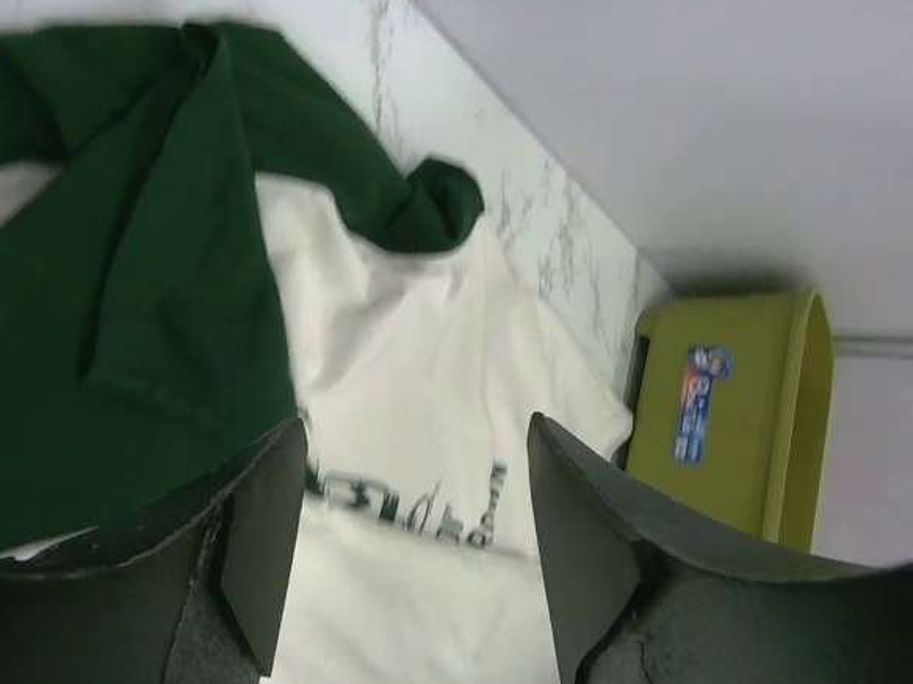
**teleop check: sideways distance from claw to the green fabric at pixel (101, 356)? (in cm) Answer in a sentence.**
The lateral shift required before the jaws line up with the green fabric at pixel (101, 356) is 14.3 cm left.

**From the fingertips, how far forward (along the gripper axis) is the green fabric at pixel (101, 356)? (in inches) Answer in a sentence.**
For the fingertips to be even with the green fabric at pixel (101, 356), the arm must advance 3.8 in.

